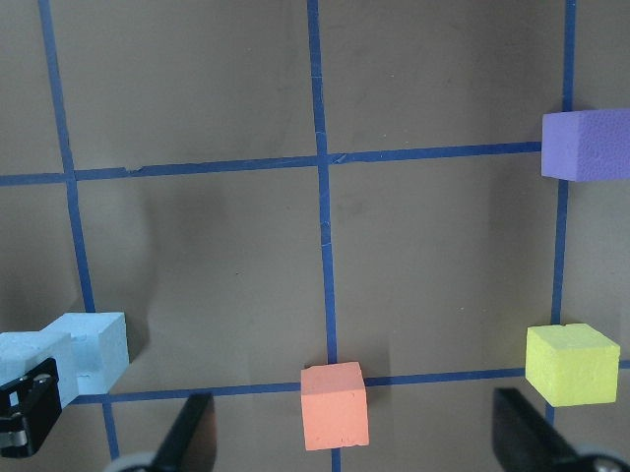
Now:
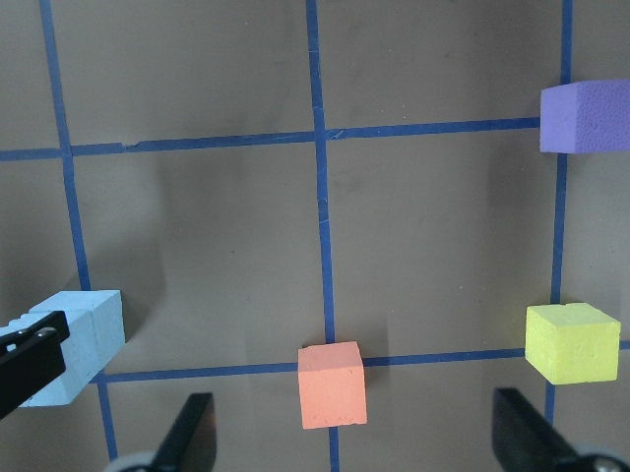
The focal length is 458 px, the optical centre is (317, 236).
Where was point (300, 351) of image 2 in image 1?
[303, 372]
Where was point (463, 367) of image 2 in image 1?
[464, 386]
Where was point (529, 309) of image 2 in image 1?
[529, 330]
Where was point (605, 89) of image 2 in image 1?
[607, 119]
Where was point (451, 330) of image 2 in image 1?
[452, 351]
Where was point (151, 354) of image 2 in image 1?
[155, 374]
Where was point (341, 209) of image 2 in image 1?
[343, 233]
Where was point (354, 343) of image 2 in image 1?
[356, 364]
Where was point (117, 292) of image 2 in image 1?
[121, 314]
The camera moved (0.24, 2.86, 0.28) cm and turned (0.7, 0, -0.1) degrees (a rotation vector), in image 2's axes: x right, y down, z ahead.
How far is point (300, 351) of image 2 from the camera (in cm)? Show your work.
In image 1: (303, 372)
Lens distortion: small
Without the rotation = (303, 372) rotated by (-0.7, 0, 0.1) degrees = (303, 378)
Shift in y = 378 - 351 = 27 px
Pixels from centre = 378 - 236 = 142 px
Depth = (focal length * move down - pixels from centre * move ahead) / shift = (458 * 2.86 - 142 * 0.28) / 27 = (1309.88 - 39.76) / 27 = 1270.12 / 27 = 47.0 cm
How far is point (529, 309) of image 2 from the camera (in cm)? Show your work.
In image 1: (529, 330)
Lens distortion: small
Without the rotation = (529, 330) rotated by (-0.7, 0, 0.1) degrees = (529, 336)
Shift in y = 336 - 309 = 27 px
Pixels from centre = 336 - 236 = 100 px
Depth = (focal length * move down - pixels from centre * move ahead) / shift = (458 * 2.86 - 100 * 0.28) / 27 = (1309.88 - 28) / 27 = 1281.88 / 27 = 47.5 cm
